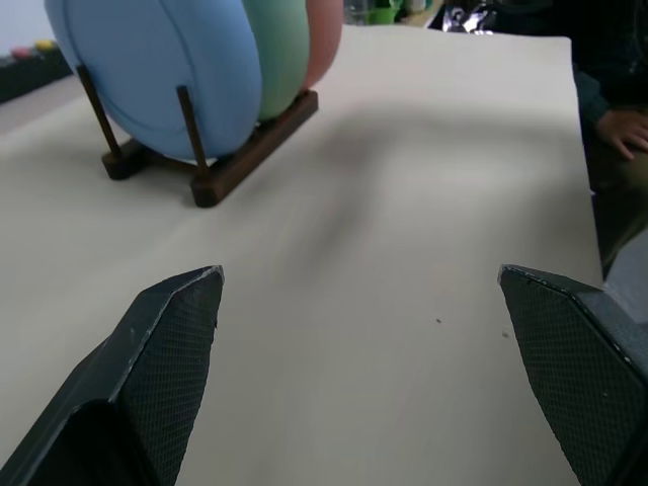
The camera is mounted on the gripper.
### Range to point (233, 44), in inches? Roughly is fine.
10 inches

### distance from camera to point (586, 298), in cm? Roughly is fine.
7 centimeters

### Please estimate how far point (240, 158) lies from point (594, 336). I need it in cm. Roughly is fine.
33 centimeters

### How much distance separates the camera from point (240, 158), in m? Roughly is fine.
0.35 meters

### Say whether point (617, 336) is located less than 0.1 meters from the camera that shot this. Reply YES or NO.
YES

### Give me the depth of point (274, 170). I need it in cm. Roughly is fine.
37 centimeters

